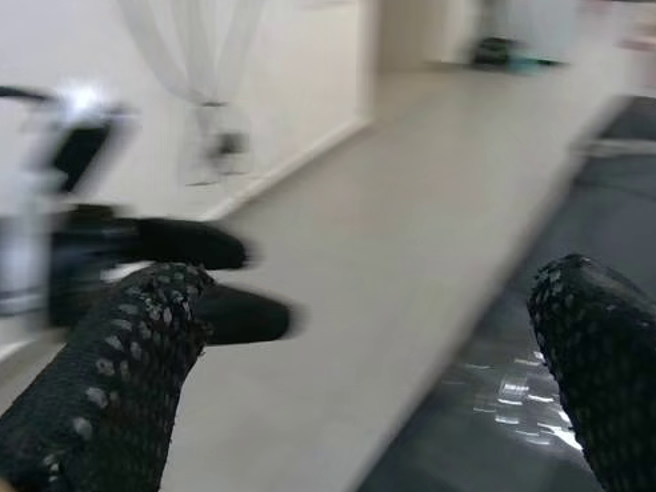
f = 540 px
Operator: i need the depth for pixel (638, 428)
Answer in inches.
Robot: 2.8 inches.
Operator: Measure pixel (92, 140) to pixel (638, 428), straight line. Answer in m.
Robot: 0.214 metres.
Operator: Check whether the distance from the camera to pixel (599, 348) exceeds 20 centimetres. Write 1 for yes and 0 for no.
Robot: 0
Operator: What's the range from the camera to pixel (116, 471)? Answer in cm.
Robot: 6.6 centimetres.
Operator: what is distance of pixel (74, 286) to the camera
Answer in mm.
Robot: 217 millimetres.
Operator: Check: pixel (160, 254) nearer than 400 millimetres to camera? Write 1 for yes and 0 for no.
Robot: 1
